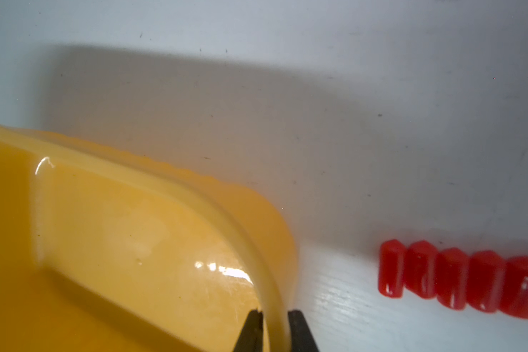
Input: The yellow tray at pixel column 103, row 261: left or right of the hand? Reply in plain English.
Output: Left, as far as I can tell.
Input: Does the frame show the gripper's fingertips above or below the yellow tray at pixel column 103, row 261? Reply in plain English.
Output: In the frame, the gripper's fingertips are below the yellow tray at pixel column 103, row 261.
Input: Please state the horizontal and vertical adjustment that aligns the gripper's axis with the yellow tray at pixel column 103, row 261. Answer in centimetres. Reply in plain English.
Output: It's 12.9cm to the left and 4.3cm down in the gripper's frame.
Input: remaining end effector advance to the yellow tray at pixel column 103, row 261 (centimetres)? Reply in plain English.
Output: Close to 7.8cm.
